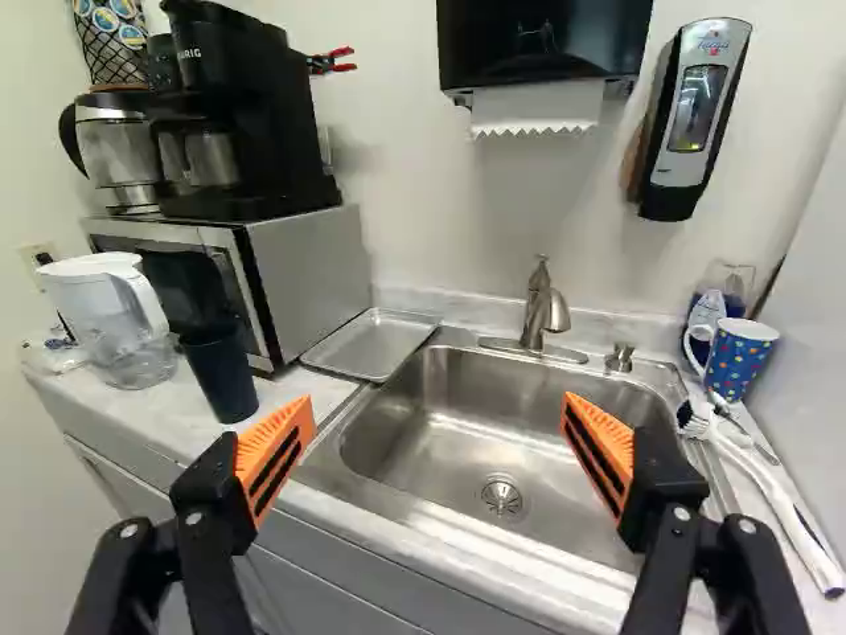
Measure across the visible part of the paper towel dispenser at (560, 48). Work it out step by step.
Actual size ≈ 26.6 cm
Edges: (439, 48), (643, 48)
Size in pixels = 643 - 439 = 204 px
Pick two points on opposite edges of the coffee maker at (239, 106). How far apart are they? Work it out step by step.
Actual size ≈ 27.9 cm
Edges: (151, 116), (311, 99)
Size in pixels = √((311 - 151)² + (116 - 99)²) = 161 px
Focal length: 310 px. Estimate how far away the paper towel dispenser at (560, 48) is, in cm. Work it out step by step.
Distance from the camera = focal length · actual size / size in pixels = 310 · 26.6 / 204 = 40.4 cm
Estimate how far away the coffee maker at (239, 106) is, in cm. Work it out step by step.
Distance from the camera = focal length · actual size / size in pixels = 310 · 27.9 / 161 = 53.7 cm
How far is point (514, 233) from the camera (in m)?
0.733
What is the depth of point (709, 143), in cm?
46.9
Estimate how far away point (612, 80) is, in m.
0.413
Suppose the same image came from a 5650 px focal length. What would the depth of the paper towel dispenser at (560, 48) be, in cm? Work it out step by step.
Distance from the camera = focal length · actual size / size in pixels = 5650 · 26.6 / 204 = 736.7 cm
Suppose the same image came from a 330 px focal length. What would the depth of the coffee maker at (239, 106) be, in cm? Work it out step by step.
Distance from the camera = focal length · actual size / size in pixels = 330 · 27.9 / 161 = 57.2 cm
